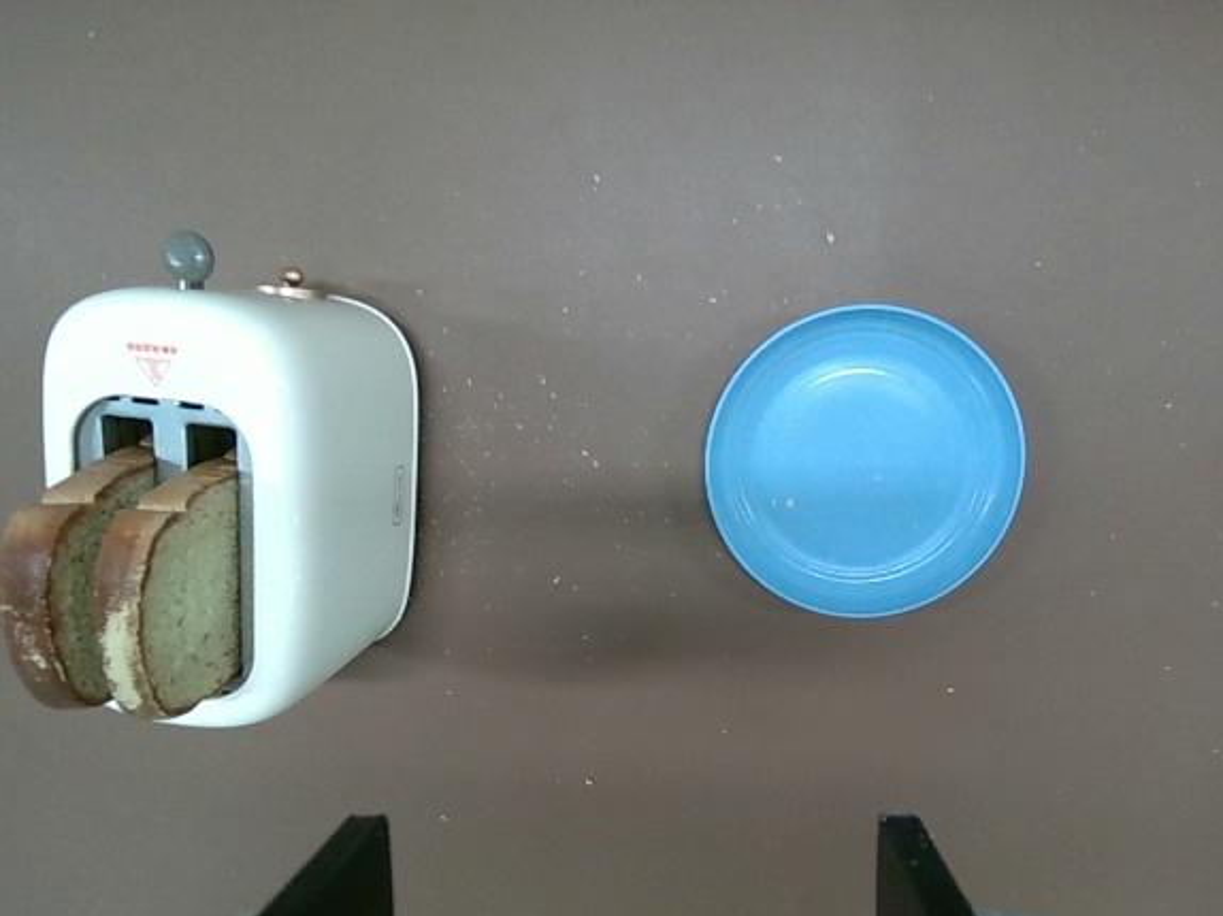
Q: The slice @ (167, 576) is bigger than the blue plate @ (863, 448) in real life: false or true?
A: False.
Q: Would the gripper need to open less wide for the slice @ (167, 576) than for the blue plate @ (863, 448)?
A: Yes.
Q: Suppose the arm on whichever side of the frame is closer handles the blue plate @ (863, 448). Is that the right-side arm?
A: Yes.
Q: Which side of the image centre is crowded by the blue plate @ (863, 448), left or right?
A: Right.
